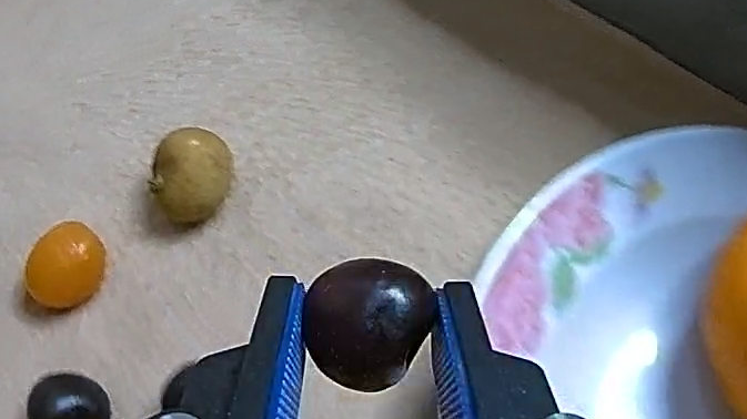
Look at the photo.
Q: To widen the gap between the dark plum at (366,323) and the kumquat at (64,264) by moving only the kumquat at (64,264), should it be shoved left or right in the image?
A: left
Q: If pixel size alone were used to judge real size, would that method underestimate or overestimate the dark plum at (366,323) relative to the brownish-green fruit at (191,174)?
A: overestimate
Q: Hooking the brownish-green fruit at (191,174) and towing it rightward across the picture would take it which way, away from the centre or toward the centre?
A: toward the centre
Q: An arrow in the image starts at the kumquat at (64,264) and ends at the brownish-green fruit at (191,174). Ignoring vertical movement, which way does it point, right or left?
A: right
